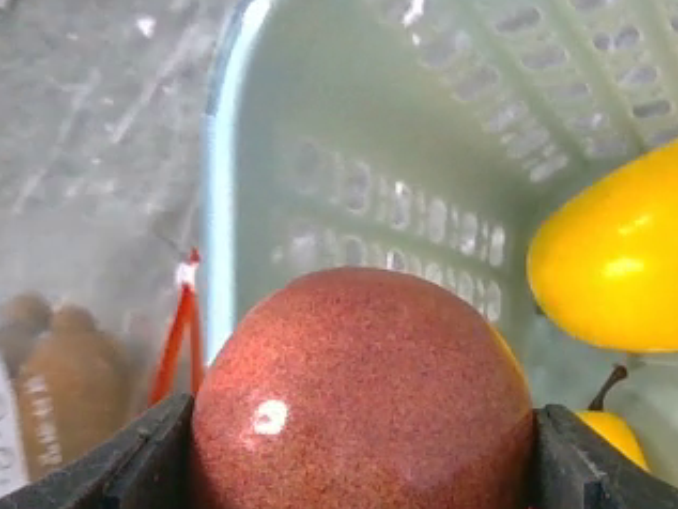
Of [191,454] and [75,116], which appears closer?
[191,454]

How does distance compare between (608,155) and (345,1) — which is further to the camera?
(608,155)

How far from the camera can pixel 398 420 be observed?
11.6 centimetres

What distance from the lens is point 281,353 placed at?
12.5 centimetres

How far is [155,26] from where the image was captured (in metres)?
0.498

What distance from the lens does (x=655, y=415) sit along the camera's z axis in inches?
11.52

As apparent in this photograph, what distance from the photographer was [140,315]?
0.460 metres

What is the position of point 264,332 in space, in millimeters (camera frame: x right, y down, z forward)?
(-11, 12, 129)

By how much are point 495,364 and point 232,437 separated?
0.136ft

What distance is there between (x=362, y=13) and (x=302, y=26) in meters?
0.015

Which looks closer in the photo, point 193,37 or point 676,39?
point 676,39

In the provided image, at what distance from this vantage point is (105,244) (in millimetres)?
486

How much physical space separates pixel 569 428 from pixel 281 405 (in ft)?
0.141

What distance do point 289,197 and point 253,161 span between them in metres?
0.017

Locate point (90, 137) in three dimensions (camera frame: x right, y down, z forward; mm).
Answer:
(-145, -67, 511)

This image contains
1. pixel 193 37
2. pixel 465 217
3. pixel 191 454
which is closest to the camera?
pixel 191 454

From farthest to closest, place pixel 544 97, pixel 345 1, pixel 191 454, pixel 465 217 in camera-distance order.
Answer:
pixel 465 217 → pixel 544 97 → pixel 345 1 → pixel 191 454

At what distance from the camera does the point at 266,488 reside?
116 mm

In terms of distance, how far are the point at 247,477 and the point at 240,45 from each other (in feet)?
0.422

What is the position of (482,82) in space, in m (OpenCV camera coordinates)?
(0.043, -0.051, 0.250)

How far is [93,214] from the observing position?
49.8 centimetres

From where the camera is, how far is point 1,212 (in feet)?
1.781

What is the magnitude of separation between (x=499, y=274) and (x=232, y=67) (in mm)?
143
